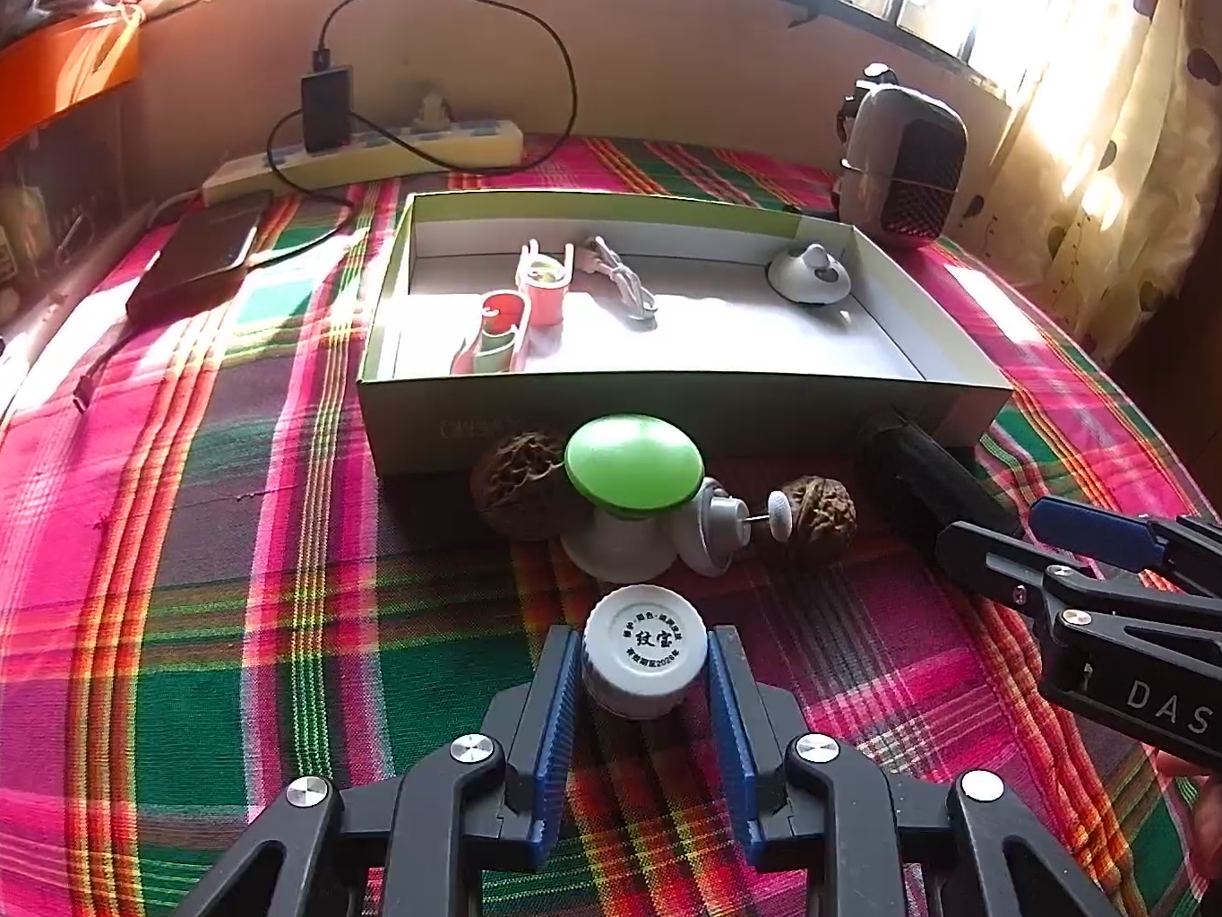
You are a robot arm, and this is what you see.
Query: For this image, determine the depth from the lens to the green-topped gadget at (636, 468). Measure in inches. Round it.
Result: about 5 inches
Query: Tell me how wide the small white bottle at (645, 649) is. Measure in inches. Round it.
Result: about 1 inch
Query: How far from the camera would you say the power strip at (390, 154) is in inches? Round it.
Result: about 12 inches
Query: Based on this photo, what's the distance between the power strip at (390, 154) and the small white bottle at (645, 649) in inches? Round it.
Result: about 16 inches
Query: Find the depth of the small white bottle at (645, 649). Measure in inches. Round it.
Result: about 4 inches
